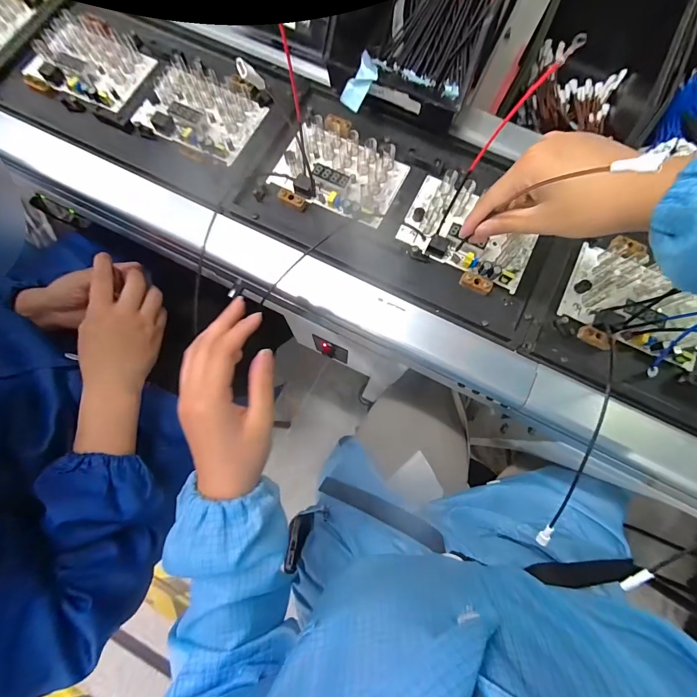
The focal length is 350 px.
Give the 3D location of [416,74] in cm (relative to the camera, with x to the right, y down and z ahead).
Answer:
(7.8, -32.0, 40.6)

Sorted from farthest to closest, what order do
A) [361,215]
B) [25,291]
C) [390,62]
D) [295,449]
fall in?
[295,449], [25,291], [390,62], [361,215]

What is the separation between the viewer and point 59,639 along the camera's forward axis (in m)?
0.298

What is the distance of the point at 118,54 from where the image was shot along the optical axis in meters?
0.423

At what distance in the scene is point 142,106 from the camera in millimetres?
408

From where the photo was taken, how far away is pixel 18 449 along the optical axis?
35.9 cm

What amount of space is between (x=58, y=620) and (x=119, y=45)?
0.615 meters

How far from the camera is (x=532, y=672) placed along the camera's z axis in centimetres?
18.9

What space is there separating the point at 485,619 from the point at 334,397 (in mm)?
918

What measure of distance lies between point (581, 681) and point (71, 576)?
1.273ft

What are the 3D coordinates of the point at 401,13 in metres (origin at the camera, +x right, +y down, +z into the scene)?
(0.062, -0.398, 0.411)

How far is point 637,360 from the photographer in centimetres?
34.2

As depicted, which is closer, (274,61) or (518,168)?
(518,168)

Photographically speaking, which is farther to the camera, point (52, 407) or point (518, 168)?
point (52, 407)

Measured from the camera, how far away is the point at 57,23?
416mm

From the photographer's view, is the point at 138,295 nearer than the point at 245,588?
No

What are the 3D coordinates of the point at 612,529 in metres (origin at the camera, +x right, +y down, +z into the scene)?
(0.378, 0.259, 0.505)

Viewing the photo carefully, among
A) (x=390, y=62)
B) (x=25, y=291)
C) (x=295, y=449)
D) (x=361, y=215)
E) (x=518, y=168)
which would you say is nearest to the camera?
(x=518, y=168)

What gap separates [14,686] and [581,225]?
54.5 centimetres

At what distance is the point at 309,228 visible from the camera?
0.381 meters

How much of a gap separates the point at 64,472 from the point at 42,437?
0.072 m

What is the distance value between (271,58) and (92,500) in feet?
1.706

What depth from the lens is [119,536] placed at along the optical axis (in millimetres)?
347
